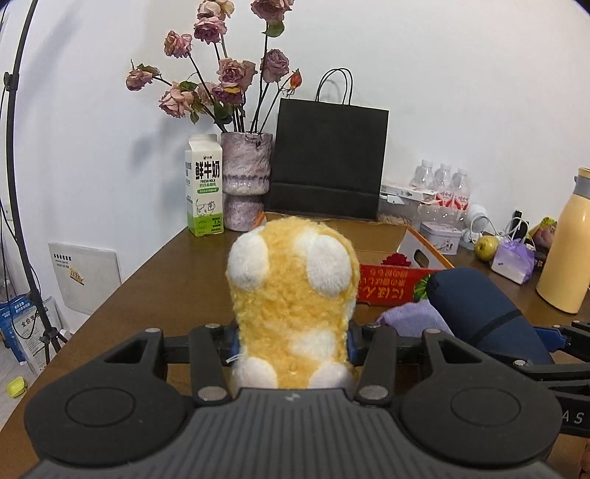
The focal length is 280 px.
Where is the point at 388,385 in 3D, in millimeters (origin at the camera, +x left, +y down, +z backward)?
(-25, 37, -63)

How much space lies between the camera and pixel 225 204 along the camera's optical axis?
0.68m

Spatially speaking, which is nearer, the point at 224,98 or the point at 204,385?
the point at 204,385

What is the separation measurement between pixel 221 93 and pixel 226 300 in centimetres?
39.7

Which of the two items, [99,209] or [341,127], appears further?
[99,209]

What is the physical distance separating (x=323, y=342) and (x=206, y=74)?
2.579 ft

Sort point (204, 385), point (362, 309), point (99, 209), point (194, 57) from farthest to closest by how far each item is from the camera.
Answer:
1. point (99, 209)
2. point (194, 57)
3. point (362, 309)
4. point (204, 385)

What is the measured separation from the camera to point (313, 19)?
568 mm

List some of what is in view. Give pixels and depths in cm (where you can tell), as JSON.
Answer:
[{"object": "milk carton", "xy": [203, 185], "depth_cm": 59.2}, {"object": "yellow flask", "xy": [570, 243]}, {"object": "black paper bag", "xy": [328, 161], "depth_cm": 61.3}]

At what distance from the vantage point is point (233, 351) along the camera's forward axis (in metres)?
0.10

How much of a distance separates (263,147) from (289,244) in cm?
55.9

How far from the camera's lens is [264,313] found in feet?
0.33

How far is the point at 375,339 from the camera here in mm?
94

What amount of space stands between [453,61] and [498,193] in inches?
17.60

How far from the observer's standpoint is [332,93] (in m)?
0.65

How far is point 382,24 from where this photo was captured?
0.56 meters

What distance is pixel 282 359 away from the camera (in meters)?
0.10

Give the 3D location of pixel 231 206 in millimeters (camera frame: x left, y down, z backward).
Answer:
(154, -96, -663)
